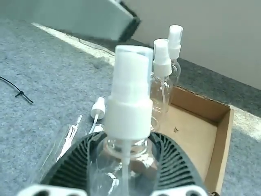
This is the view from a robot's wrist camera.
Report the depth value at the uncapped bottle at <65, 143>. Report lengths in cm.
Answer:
About 26.3 cm.
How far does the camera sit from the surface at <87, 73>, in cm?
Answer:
Close to 38.6 cm.
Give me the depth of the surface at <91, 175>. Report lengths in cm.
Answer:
The depth is 8.7 cm.
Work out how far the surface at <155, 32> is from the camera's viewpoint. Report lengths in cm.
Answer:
About 48.1 cm.
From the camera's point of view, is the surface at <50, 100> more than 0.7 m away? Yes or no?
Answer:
no
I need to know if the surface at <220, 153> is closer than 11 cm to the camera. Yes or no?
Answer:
no
